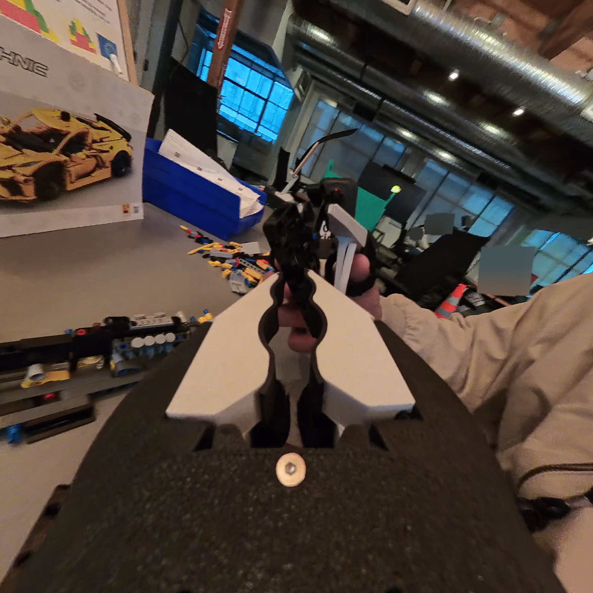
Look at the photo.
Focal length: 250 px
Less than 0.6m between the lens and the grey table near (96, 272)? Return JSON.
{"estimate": true}

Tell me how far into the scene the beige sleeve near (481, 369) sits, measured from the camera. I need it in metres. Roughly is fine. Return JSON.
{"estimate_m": 0.36}

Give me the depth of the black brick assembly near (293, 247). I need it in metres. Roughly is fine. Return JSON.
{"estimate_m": 0.13}

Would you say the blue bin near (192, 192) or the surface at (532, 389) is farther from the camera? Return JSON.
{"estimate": "blue bin near (192, 192)"}

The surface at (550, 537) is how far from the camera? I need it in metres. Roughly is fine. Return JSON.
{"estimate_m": 0.19}

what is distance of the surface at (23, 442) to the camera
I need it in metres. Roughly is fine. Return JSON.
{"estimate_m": 0.14}

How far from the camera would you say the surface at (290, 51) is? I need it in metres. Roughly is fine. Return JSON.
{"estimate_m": 4.94}

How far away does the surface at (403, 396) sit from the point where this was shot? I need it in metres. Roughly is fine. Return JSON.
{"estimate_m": 0.07}

